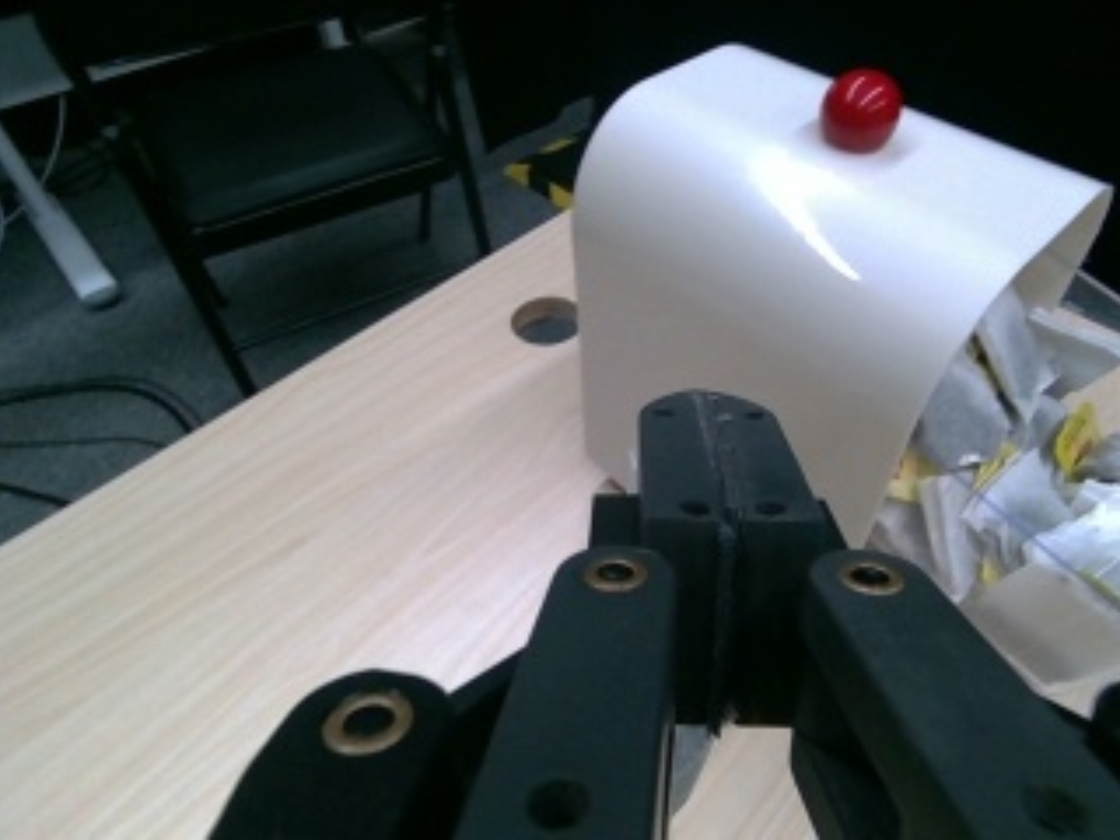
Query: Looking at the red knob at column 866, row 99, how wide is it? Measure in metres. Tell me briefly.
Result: To grasp the red knob at column 866, row 99, the gripper must open about 0.025 metres.
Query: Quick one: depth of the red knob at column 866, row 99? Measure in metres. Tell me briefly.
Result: Along the camera's viewing axis, the red knob at column 866, row 99 is 0.241 metres out.
